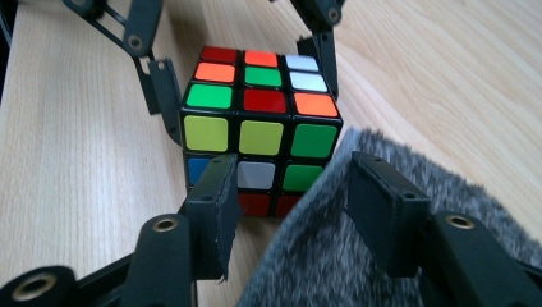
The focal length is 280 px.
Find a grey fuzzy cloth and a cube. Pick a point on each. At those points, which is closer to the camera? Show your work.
Grey fuzzy cloth: pixel (332, 269), depth ≈ 11.4 cm
Cube: pixel (258, 128), depth ≈ 8.9 cm
Comparison: 8.9 < 11.4
Closer to the camera: cube
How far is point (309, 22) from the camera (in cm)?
14.0
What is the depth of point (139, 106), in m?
0.17
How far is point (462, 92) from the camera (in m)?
0.22
